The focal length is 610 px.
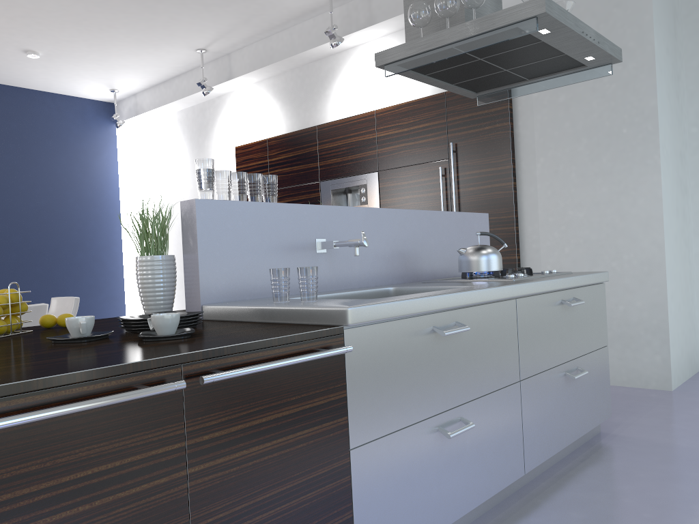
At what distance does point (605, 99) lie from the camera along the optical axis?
4526mm

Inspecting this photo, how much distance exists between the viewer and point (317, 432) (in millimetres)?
1662

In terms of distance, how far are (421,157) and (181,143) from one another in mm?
4007

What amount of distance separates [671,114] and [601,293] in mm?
2035

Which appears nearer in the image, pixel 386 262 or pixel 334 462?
pixel 334 462

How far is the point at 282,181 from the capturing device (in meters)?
6.82

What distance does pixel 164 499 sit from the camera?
1310 mm

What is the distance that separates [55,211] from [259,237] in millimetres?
6697

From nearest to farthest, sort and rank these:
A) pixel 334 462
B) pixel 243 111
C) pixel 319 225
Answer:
pixel 334 462
pixel 319 225
pixel 243 111

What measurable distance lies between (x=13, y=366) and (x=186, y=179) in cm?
716

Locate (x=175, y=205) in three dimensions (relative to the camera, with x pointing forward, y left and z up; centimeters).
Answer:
(836, 240, 78)

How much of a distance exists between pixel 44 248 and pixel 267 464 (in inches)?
295

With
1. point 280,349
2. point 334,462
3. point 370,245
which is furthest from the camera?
point 370,245

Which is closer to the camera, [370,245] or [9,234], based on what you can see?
[370,245]

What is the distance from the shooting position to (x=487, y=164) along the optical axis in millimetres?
5125

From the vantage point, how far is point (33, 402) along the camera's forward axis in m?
1.12

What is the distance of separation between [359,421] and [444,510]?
59 centimetres

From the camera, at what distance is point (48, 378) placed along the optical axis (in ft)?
3.73

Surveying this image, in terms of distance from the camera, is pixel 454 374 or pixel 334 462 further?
pixel 454 374

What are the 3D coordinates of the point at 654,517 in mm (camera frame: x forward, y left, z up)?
(2317, -1167, -979)

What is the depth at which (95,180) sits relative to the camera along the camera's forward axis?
8.52 metres

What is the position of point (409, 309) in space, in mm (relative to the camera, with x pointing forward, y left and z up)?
(1964, -196, -154)

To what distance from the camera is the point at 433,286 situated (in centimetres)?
275
